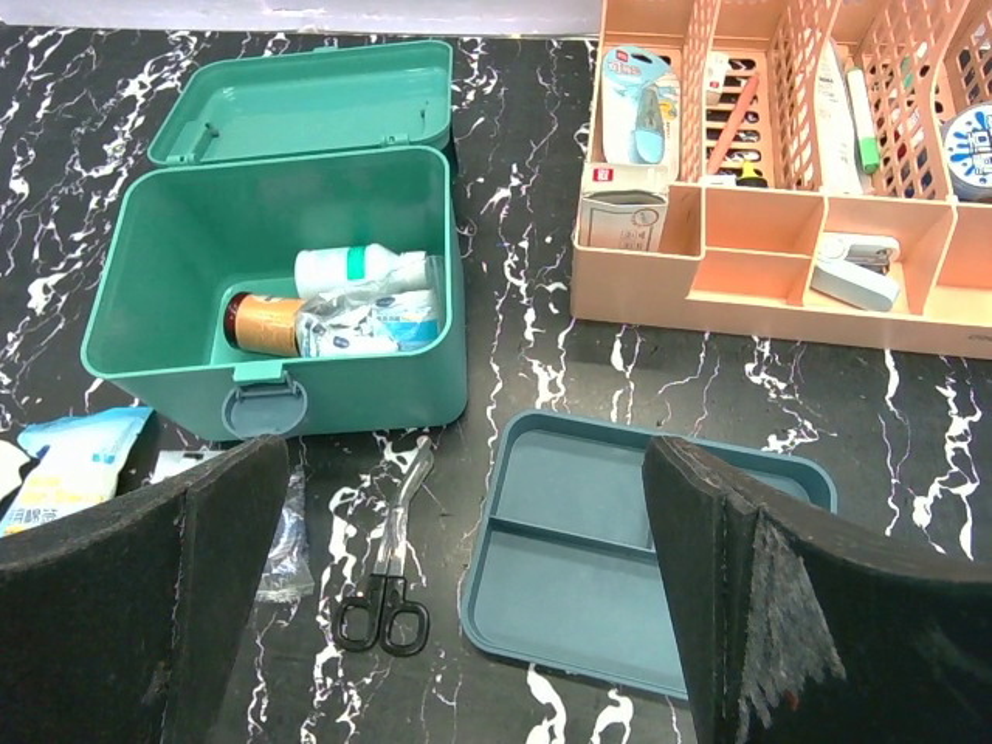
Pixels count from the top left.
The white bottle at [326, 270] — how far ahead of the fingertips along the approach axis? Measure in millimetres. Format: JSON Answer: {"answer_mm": 274}
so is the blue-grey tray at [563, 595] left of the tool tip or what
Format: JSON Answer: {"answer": false}
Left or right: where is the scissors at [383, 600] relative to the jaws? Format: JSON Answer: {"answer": "left"}
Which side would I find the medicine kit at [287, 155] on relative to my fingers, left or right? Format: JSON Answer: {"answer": "left"}
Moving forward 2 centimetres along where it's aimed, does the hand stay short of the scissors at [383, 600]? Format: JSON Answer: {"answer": true}
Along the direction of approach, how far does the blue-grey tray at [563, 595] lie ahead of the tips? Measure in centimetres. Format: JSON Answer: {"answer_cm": 5.8}
